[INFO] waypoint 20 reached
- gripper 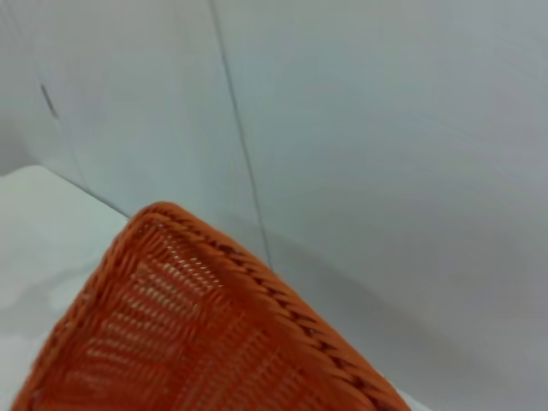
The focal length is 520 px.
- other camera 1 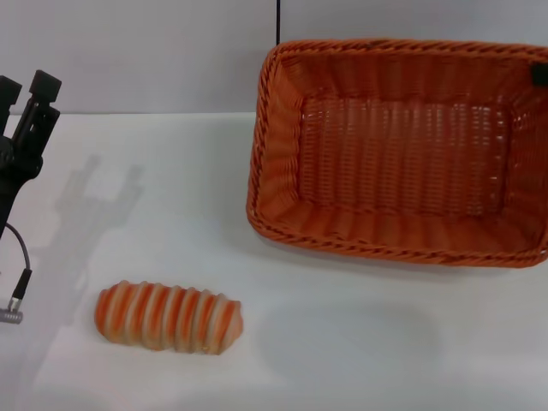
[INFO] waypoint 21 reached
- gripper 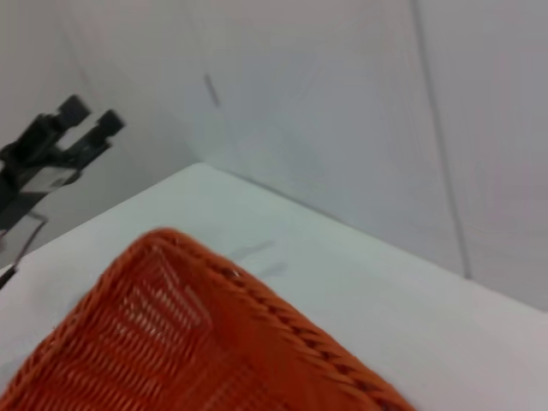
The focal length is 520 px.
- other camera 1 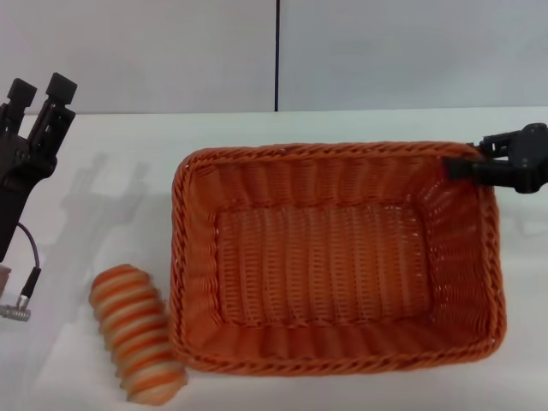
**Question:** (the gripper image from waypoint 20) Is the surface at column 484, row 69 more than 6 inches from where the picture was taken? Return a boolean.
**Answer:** True

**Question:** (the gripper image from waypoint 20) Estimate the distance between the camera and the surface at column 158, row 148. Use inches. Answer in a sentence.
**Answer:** The range from the camera to the surface at column 158, row 148 is 21.7 inches.

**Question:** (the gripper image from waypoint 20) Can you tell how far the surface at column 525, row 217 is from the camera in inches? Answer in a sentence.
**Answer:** Along the camera's viewing axis, the surface at column 525, row 217 is 10.5 inches out.

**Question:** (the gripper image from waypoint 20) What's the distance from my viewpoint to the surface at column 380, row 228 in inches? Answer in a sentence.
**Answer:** The depth of the surface at column 380, row 228 is 14.0 inches.

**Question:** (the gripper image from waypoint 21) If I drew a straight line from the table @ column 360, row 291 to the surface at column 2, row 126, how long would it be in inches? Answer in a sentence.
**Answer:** Between the table @ column 360, row 291 and the surface at column 2, row 126, the distance is 38.1 inches.

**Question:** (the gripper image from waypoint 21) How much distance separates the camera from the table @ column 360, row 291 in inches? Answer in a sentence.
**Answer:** The table @ column 360, row 291 lies at roughly 20.4 inches from the camera.

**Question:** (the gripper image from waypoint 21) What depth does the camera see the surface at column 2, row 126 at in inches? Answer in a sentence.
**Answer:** From the lens, the surface at column 2, row 126 is about 45.2 inches away.

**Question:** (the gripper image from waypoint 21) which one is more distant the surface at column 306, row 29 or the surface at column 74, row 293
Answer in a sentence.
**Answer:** Of the two, the surface at column 306, row 29 and the surface at column 74, row 293, the farther is the surface at column 74, row 293.

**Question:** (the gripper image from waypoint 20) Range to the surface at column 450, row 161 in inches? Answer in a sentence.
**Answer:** The surface at column 450, row 161 lies at roughly 11.1 inches from the camera.

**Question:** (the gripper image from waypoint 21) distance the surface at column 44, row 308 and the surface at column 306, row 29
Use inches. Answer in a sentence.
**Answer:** The distance from the surface at column 44, row 308 to the surface at column 306, row 29 is 20.6 inches.

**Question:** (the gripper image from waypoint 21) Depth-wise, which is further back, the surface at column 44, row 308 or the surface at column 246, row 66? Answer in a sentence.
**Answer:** From the camera's viewpoint, the farther of the surface at column 44, row 308 and the surface at column 246, row 66 is the surface at column 44, row 308.

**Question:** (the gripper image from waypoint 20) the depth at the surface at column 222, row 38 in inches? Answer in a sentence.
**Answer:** The surface at column 222, row 38 is at a depth of 14.5 inches.

